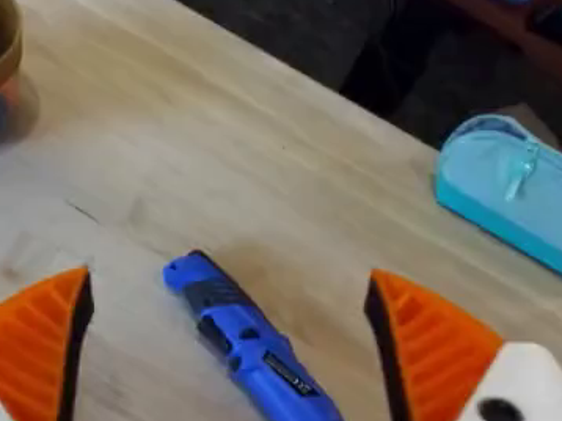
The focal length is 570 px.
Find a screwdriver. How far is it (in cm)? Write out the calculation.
Location: (258, 362)
Edges: (241, 389), (291, 349)
Size in pixels = √((291 − 241)² + (389 − 349)²) = 64 px
Actual size ≈ 4.9 cm
Depth = focal length × actual size ÷ size in pixels = 570 × 4.9 ÷ 64 = 43.6 cm
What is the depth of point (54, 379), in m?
0.133
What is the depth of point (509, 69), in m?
1.583
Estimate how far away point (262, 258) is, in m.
0.525
